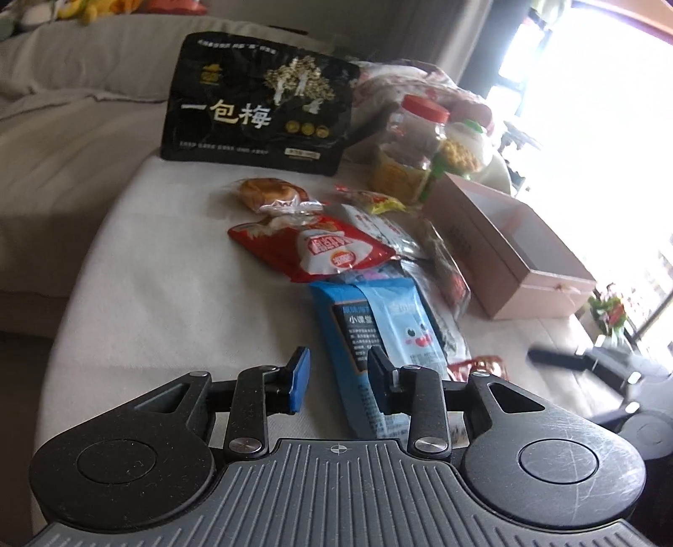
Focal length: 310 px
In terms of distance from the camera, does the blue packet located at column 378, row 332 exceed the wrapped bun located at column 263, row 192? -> Nope
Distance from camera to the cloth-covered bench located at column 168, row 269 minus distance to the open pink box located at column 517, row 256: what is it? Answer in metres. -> -0.059
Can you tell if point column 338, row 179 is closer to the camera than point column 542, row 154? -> Yep
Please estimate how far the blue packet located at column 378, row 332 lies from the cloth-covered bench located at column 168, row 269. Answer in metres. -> 0.161
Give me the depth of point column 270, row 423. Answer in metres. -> 0.161
